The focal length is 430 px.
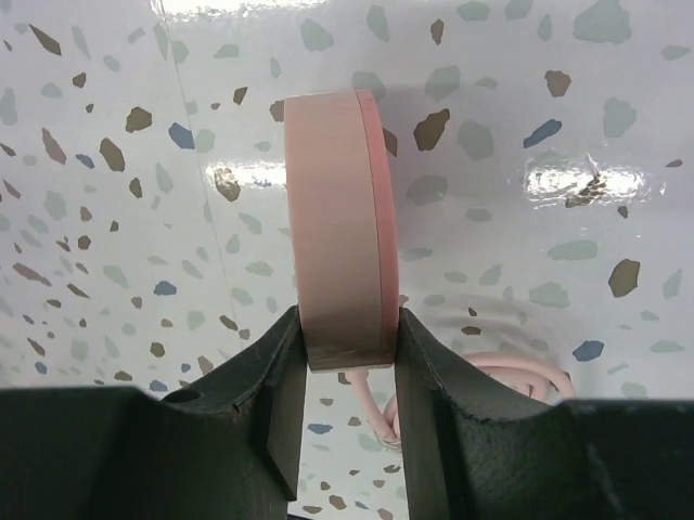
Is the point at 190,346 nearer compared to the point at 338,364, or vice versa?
the point at 338,364

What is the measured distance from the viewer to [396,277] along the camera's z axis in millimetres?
115

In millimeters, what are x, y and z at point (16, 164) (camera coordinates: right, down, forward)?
(-209, -63, 259)

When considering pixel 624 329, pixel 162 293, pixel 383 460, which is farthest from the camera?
pixel 383 460

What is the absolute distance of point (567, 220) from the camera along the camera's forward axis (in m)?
0.192

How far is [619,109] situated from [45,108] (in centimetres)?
28.6

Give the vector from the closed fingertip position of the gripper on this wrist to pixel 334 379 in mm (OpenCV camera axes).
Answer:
(-12, 57, 131)

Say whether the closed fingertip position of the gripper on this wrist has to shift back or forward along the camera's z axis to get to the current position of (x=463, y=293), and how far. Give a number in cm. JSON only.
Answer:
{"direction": "forward", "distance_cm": 7.5}

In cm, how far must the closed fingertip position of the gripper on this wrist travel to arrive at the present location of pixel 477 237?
9.0

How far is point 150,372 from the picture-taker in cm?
32.9

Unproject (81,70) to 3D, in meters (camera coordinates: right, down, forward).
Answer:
(-0.141, -0.101, 0.217)

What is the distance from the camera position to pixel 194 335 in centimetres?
29.4

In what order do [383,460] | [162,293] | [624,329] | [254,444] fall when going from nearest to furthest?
[254,444] < [624,329] < [162,293] < [383,460]

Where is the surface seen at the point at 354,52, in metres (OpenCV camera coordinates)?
(-0.001, -0.091, 0.180)

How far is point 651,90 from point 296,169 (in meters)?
0.143

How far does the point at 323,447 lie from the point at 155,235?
0.634ft

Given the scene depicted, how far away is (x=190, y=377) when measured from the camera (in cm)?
31.9

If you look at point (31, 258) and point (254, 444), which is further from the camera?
point (31, 258)

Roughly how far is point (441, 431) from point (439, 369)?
0.065 feet

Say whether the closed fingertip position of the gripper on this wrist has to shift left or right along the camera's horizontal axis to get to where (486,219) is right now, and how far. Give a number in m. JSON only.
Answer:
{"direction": "right", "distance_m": 0.063}

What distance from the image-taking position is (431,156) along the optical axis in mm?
194

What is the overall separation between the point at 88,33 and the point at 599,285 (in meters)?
0.276

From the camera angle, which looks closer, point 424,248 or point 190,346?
point 424,248

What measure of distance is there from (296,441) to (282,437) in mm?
27

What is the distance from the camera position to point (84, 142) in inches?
9.39

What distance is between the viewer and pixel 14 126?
245 mm

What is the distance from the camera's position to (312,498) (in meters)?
0.358
